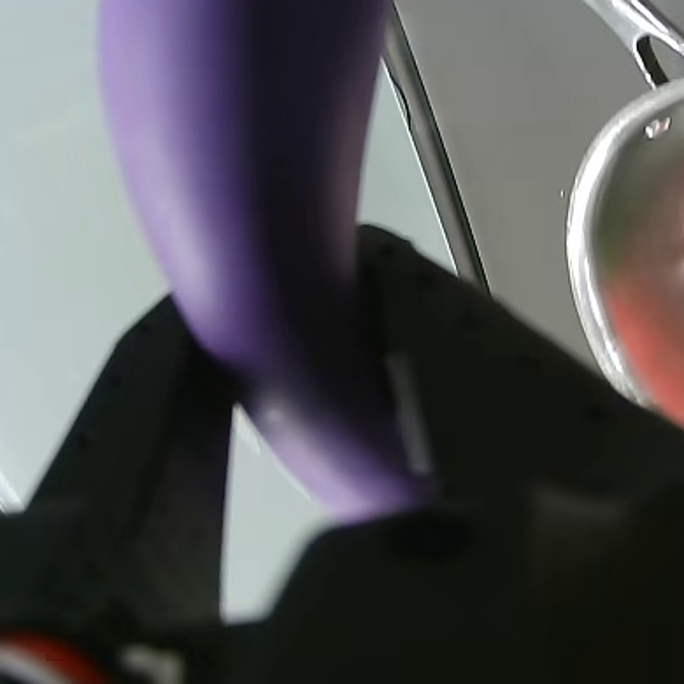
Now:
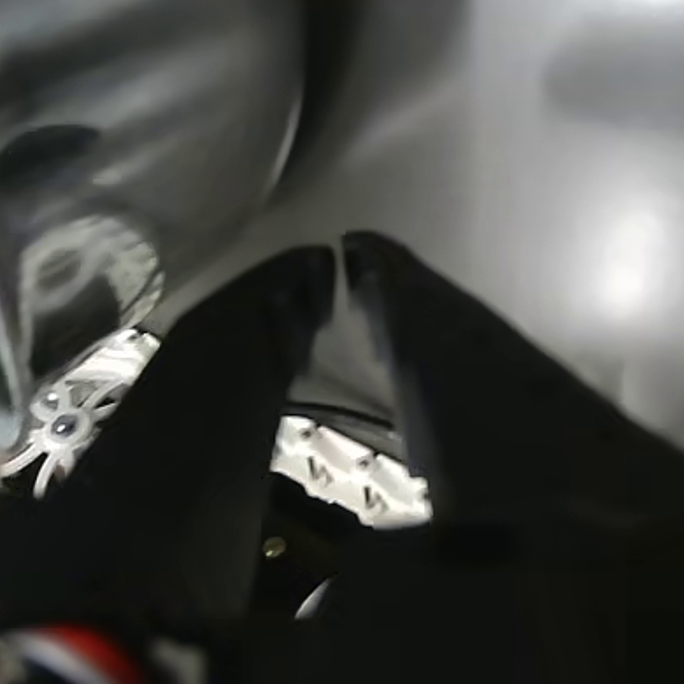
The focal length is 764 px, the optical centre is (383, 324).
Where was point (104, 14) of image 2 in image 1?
out of view
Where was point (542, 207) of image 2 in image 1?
out of view
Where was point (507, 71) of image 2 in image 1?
out of view
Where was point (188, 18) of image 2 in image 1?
out of view
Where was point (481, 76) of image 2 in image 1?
out of view
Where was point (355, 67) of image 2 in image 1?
out of view
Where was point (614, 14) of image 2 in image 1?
out of view
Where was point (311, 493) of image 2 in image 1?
out of view
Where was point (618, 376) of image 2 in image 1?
out of view
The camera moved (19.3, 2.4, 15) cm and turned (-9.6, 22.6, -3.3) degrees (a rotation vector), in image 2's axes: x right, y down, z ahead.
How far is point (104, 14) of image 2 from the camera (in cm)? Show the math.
Match in image 1: out of view, so can't triangulate
Depth by eye ~ 11.3 cm
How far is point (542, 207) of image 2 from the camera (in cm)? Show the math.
Match in image 1: out of view, so can't triangulate
Depth by eye ~ 16.7 cm
